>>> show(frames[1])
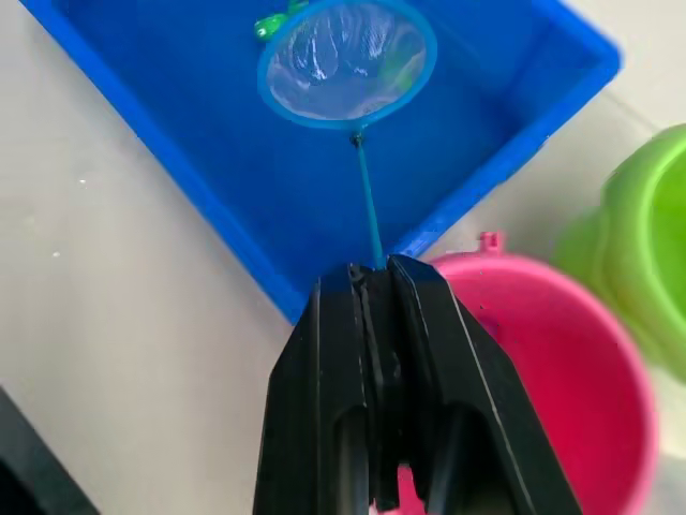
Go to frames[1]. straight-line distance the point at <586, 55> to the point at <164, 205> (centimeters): 25
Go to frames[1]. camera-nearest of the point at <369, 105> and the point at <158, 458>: point at <369, 105>
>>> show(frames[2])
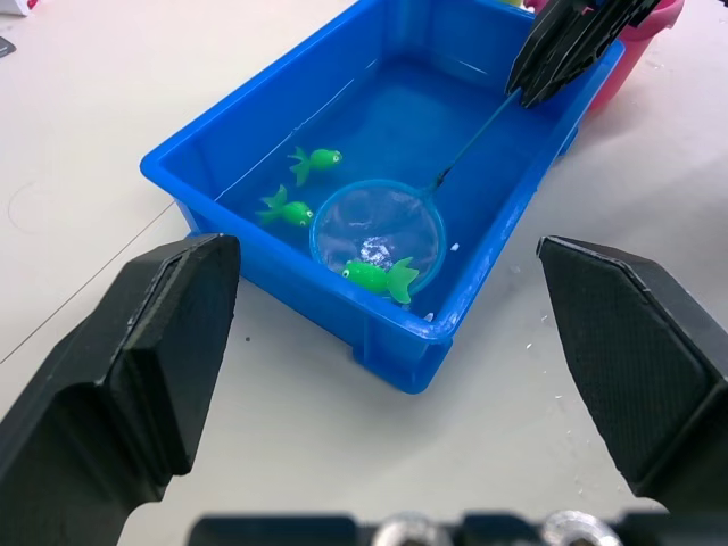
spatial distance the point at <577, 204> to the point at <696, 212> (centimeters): 9
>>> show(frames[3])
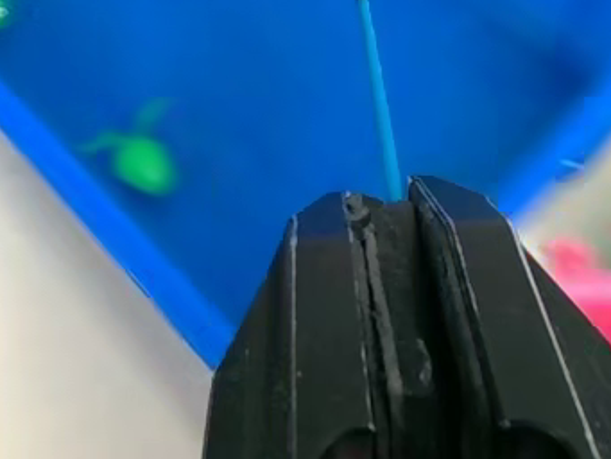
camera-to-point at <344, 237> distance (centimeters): 7
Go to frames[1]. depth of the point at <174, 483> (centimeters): 22
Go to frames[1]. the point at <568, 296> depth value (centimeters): 15
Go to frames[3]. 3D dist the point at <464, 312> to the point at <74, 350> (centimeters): 22
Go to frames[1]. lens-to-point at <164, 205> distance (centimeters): 26
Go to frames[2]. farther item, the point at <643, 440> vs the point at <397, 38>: point at <397, 38>
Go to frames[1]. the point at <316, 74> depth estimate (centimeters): 19
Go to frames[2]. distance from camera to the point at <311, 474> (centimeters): 22
